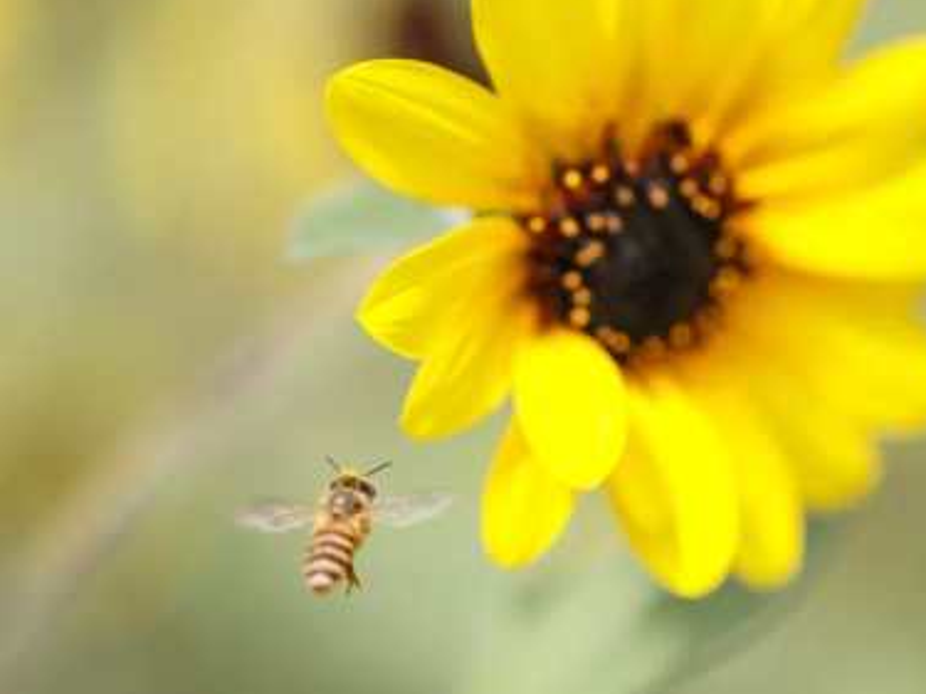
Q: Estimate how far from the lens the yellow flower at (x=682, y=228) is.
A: 7.7 inches
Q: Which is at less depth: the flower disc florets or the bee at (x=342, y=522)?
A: The bee
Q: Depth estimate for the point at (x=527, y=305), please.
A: 7.3 inches
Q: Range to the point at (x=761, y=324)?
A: 7.8 inches
